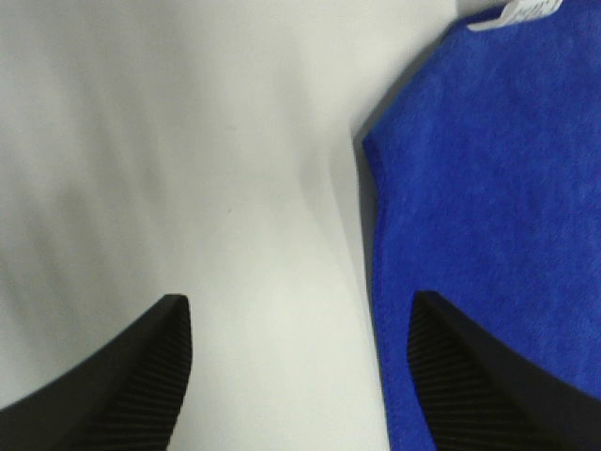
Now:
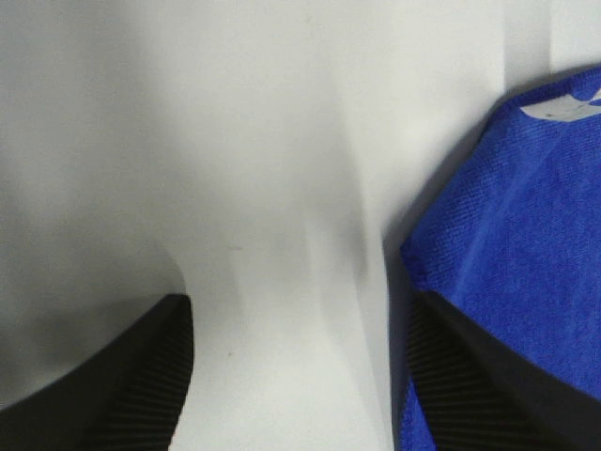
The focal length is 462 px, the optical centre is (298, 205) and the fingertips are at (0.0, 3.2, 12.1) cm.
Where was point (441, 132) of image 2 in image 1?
[398, 48]
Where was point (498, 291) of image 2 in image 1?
[461, 191]
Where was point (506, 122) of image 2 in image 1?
[452, 36]
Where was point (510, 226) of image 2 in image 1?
[469, 132]
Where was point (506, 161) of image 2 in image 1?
[449, 66]
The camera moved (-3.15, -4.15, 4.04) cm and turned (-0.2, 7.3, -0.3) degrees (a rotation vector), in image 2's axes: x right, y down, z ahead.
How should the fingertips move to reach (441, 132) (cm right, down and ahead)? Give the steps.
In image 1: (398, 48)
Lens distortion: small
With the camera's turn undone = (398, 48) rotated by (0.2, -7.3, 0.3) degrees = (339, 50)
Shift in x = 339 − 441 = -102 px
Pixels from centre = 339 − 298 = 41 px
Depth = (focal length × move right − pixels from centre × move ahead) / shift = (462 × (-3.15) − 41 × 4.04) / (-102) = (-1455.3 − 165.64) / (-102) = -1620.94 / (-102) = 15.9 cm
Right of the camera = (x − centre x) × depth / focal length = (441 − 298) × 15.9 / 462 = 4.9 cm
Down from the camera = (y − centre y) × depth / focal length = (132 − 205) × 15.9 / 462 = -2.5 cm
Offset = (right, down, depth) − fingertips = (4.9, -2.5, 15.9) − (0.0, 3.2, 12.1) = (4.9, -5.7, 3.8) cm
Would the fingertips close on that exact spot? no
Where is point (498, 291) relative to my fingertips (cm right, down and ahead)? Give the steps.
In image 1: (461, 191)
Lens distortion: small
With the camera's turn undone = (461, 191) rotated by (0.2, -7.3, 0.3) degrees = (397, 191)
Shift in x = 397 − 498 = -101 px
Pixels from centre = 397 − 298 = 99 px
Depth = (focal length × move right − pixels from centre × move ahead) / shift = (462 × (-3.15) − 99 × 4.04) / (-101) = (-1455.3 − 399.96) / (-101) = -1855.26 / (-101) = 18.4 cm
Right of the camera = (x − centre x) × depth / focal length = (498 − 298) × 18.4 / 462 = 8.0 cm
Down from the camera = (y − centre y) × depth / focal length = (291 − 205) × 18.4 / 462 = 3.4 cm
Offset = (right, down, depth) − fingertips = (8.0, 3.4, 18.4) − (0.0, 3.2, 12.1) = (8.0, 0.2, 6.3) cm
Would the fingertips close on that exact spot? no
